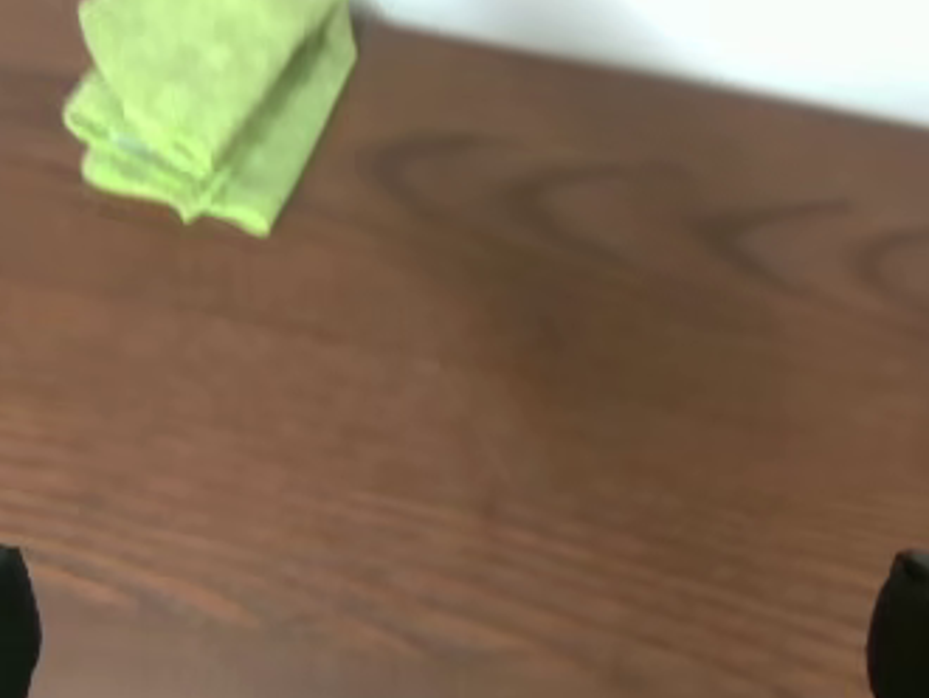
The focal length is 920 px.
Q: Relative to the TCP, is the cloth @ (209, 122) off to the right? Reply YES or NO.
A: NO
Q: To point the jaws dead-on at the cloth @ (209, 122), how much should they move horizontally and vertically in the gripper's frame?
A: 0.119 meters left; 0.062 meters down.
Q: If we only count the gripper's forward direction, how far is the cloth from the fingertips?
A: 0.376 meters forward.
